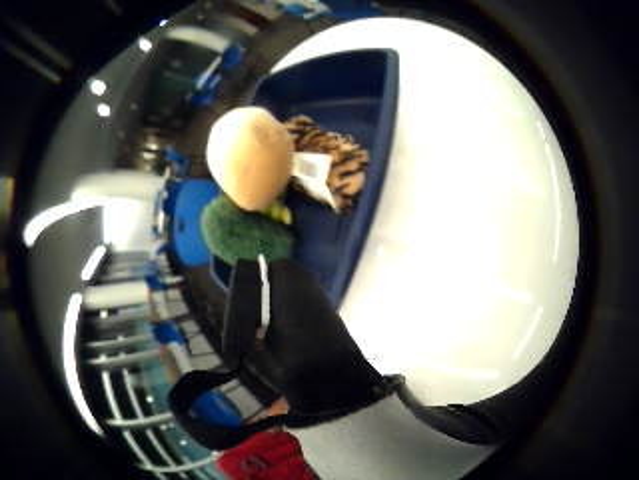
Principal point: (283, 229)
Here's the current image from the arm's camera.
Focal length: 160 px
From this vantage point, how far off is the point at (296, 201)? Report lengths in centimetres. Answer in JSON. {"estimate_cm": 26.7}
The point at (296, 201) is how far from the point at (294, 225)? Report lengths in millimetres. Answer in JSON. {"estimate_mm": 42}
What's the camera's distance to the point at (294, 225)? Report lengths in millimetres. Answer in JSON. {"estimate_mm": 266}
